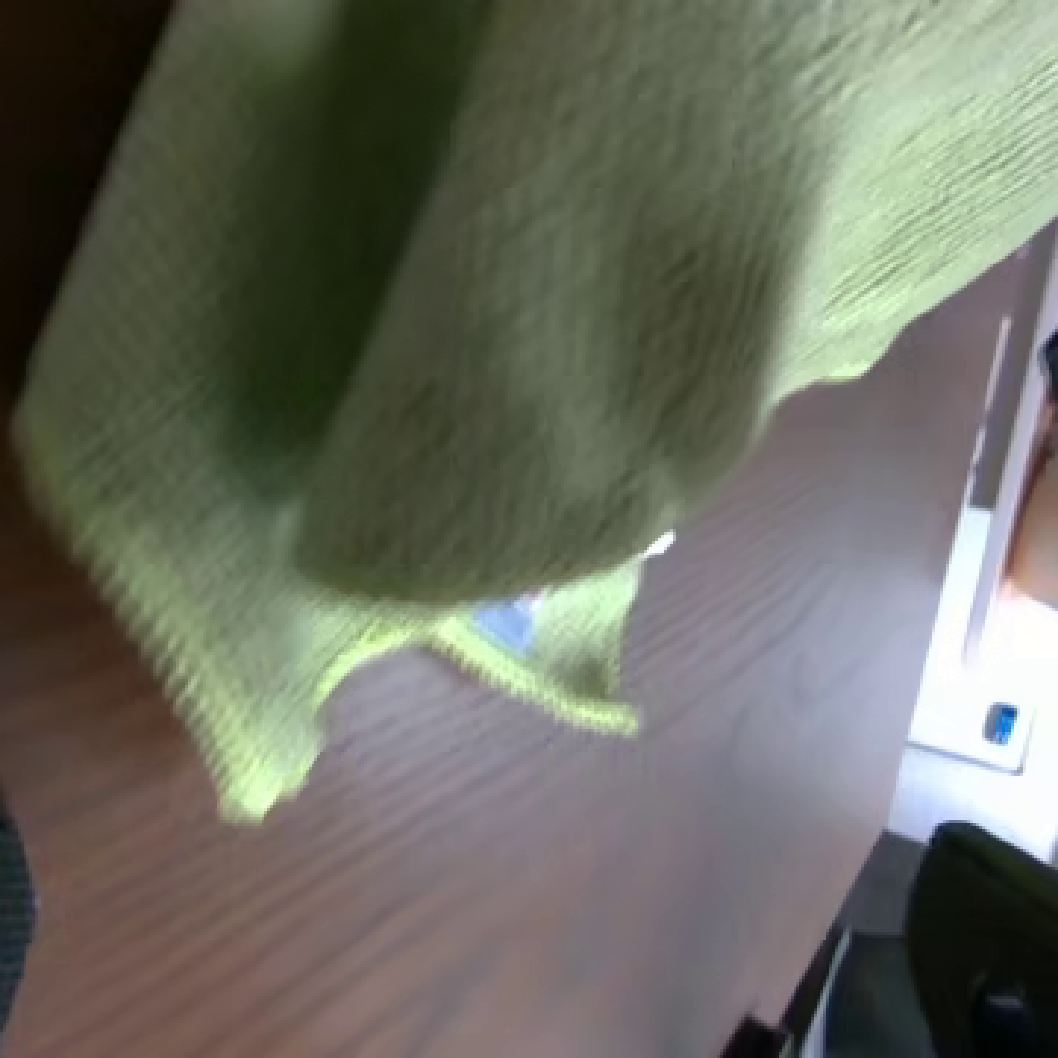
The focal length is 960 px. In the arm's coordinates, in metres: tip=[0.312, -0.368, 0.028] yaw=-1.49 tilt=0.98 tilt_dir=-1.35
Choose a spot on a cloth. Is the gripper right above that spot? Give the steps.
Cloth: at (498, 233)
Going straight down, the gripper lands at: (259, 781)
Gap right in the image ≈ 0.003 m
Gap up in the image ≈ 0.060 m
Image right, in the arm's axes = (cos(yaw), sin(yaw)) = (cos(-1.49), sin(-1.49)) = (0.081, -0.997)
Image up, in the arm's axes = (-sin(yaw), cos(yaw)) = (0.997, 0.081)
Move = gap right * image right + gap up * image up = 0.003 * (0.081, -0.997) + 0.060 * (0.997, 0.081) = (0.060, 0.002) m
Target = tip + move = (0.312, -0.368) + (0.060, 0.002) = (0.372, -0.366) m
Length of the move = sqrt(0.060^2 + 0.002^2) = 0.060 m
Lined up (within 0.02 m)? 0.060 >= 0.02, so no
